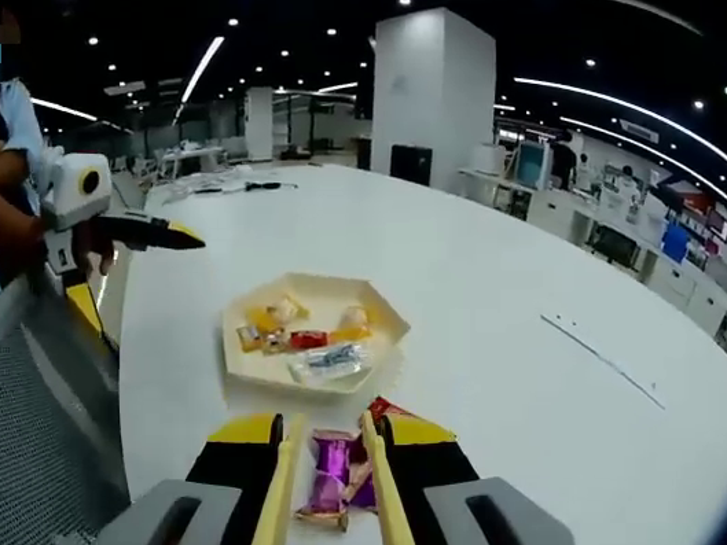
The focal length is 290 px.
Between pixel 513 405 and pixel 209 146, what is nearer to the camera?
pixel 513 405

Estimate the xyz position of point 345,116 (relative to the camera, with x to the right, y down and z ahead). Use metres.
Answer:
(-0.323, -3.521, 5.835)

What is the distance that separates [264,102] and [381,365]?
6761 millimetres

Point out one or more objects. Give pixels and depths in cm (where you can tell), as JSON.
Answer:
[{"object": "thin white strip", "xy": [601, 358]}, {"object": "purple sweet", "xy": [337, 467], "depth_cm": 17.9}, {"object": "cream hexagonal tray", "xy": [323, 295], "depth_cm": 40.5}]

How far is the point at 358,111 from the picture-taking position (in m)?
3.391

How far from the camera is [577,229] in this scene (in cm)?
195.2

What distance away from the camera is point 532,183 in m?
2.040

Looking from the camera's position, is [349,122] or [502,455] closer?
[502,455]

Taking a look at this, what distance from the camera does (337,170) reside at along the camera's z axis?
5.144ft

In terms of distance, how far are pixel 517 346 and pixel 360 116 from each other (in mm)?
3699

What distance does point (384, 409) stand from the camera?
0.241 metres

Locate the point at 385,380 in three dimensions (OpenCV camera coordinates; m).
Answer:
(0.024, 0.113, 0.288)

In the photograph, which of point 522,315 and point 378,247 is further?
point 378,247

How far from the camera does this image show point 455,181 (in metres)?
2.841

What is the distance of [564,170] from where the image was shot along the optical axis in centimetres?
327.3

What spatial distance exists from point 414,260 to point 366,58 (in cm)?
573.4

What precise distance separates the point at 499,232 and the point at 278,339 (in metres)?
0.732

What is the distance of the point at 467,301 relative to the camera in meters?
0.443
